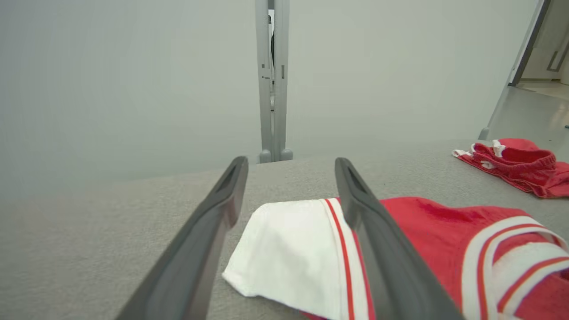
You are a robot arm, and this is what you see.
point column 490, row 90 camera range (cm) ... 83
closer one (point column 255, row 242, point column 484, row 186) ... point column 255, row 242
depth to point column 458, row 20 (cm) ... 66
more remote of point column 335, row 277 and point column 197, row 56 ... point column 197, row 56
